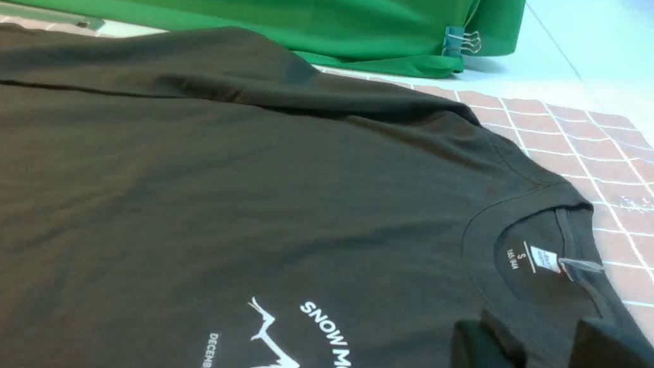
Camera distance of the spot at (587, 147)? Estimated at 57.7 centimeters.
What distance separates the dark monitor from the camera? There isn't a dark monitor in this view.
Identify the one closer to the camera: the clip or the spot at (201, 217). That would be the spot at (201, 217).
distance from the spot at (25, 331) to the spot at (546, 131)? Somewhere around 50.3 centimeters.
